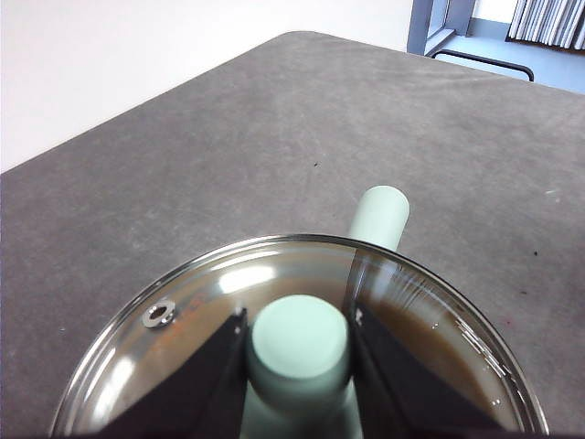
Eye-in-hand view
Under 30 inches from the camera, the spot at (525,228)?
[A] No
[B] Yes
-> B
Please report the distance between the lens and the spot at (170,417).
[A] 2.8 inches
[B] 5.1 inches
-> A
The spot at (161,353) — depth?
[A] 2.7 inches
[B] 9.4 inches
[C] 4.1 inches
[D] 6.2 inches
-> D
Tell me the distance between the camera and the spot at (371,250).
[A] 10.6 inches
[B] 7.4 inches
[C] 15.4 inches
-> B
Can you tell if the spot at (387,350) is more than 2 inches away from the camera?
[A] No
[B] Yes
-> B
